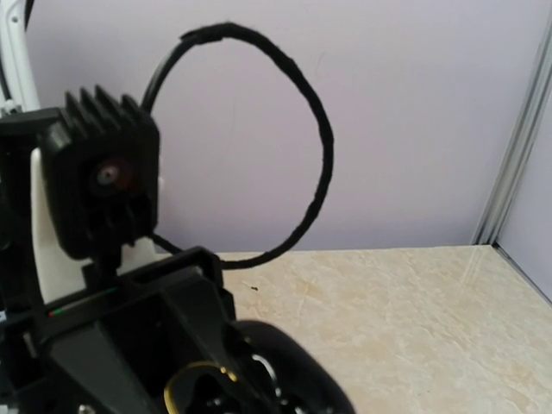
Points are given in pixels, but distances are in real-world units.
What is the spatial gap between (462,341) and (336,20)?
478 mm

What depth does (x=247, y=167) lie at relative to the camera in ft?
2.20

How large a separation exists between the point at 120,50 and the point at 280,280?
389 mm

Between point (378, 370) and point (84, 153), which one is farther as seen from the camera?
point (378, 370)

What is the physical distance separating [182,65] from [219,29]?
436 millimetres

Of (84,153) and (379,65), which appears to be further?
(379,65)

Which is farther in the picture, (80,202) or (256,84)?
(256,84)

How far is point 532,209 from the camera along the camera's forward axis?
2.446ft

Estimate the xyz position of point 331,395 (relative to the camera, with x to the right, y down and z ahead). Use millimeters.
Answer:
(15, 48, 106)

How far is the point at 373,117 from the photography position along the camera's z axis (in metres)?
0.68

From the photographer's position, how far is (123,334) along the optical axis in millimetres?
156

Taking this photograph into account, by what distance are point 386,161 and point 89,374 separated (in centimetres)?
65.9

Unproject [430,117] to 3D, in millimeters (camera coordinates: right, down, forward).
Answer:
(264, -149, 699)

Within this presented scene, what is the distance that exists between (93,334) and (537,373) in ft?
1.92

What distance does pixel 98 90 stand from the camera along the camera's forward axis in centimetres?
13.0

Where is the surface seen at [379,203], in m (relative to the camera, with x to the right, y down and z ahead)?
(0.191, -0.006, 0.764)

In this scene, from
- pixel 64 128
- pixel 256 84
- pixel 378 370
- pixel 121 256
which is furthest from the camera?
pixel 256 84

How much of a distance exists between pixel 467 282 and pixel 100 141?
692 millimetres

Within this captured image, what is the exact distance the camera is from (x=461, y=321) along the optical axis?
0.60m

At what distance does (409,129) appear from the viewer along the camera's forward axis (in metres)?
0.70

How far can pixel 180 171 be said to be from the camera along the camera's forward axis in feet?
2.13

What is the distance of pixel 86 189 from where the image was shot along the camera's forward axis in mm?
127

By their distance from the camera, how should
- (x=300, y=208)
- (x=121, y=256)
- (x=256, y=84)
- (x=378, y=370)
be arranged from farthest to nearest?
(x=300, y=208) > (x=256, y=84) > (x=378, y=370) > (x=121, y=256)
